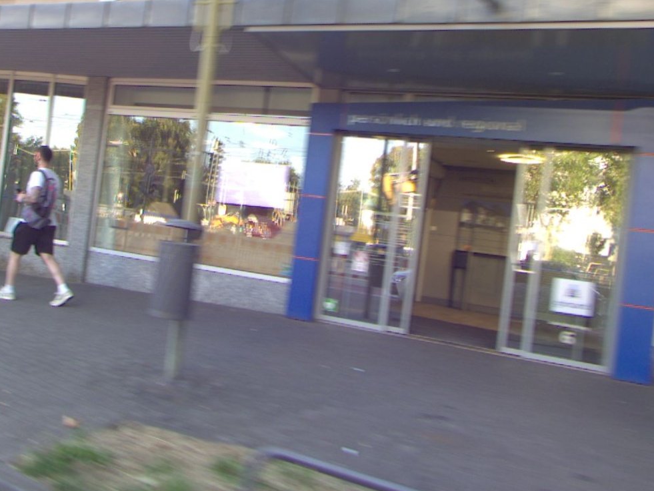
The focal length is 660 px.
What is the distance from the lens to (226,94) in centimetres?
956

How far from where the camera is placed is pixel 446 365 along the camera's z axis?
7.11m

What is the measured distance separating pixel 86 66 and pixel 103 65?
18.4 inches

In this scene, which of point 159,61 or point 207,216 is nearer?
point 159,61

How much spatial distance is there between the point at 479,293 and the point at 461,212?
1.56 m

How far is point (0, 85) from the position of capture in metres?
10.4

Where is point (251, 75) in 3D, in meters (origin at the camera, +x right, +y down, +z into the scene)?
(-0.98, -2.11, 8.41)

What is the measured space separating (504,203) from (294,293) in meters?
6.24

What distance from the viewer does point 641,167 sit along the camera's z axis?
7356 millimetres

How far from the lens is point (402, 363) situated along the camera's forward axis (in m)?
7.01

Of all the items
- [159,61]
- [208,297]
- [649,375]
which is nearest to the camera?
[649,375]

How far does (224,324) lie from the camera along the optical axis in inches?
309

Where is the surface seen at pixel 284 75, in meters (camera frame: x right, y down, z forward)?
(-0.56, -2.07, 8.29)

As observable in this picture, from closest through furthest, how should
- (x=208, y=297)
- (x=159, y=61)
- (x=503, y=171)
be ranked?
(x=159, y=61)
(x=208, y=297)
(x=503, y=171)

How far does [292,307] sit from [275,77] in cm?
286

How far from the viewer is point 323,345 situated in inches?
290

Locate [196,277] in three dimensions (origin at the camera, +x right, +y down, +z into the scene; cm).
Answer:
(-105, 25, 518)

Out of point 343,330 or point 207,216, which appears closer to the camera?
point 343,330

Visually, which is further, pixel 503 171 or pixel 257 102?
pixel 503 171

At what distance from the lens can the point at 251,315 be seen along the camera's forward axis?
28.2 ft

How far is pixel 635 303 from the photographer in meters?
7.36

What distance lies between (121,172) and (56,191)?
7.79 feet

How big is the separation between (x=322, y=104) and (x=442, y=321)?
164 inches
